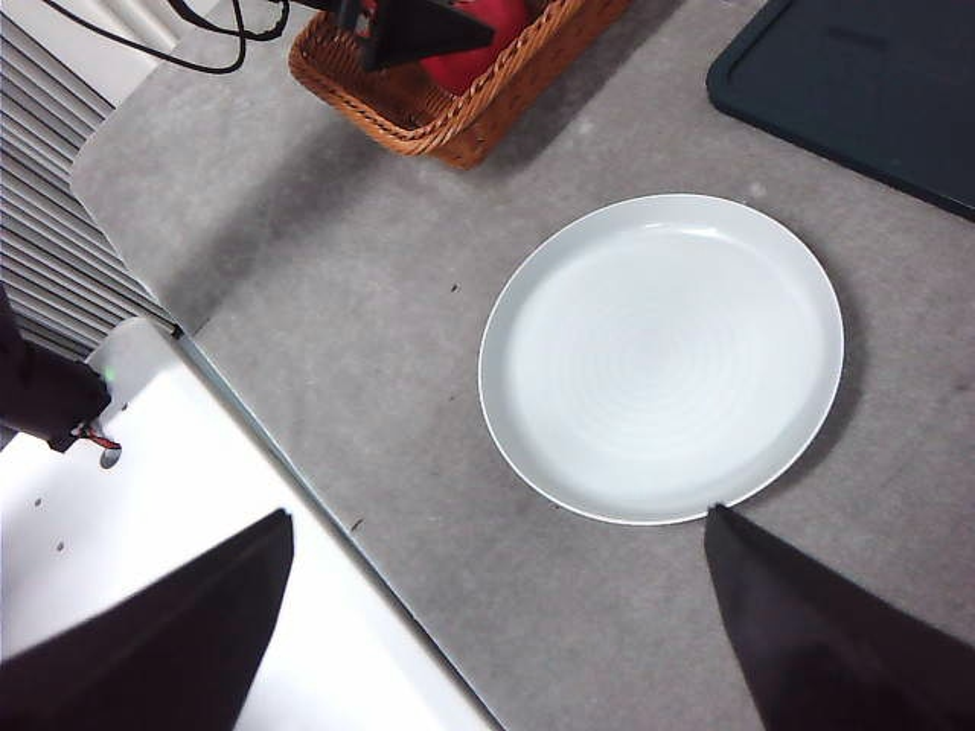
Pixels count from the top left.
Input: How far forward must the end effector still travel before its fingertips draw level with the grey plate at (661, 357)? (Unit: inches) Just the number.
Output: 9.3
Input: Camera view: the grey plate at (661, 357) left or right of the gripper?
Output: right
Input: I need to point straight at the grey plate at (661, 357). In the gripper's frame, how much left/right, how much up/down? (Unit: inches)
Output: right: 3.4 / down: 2.2
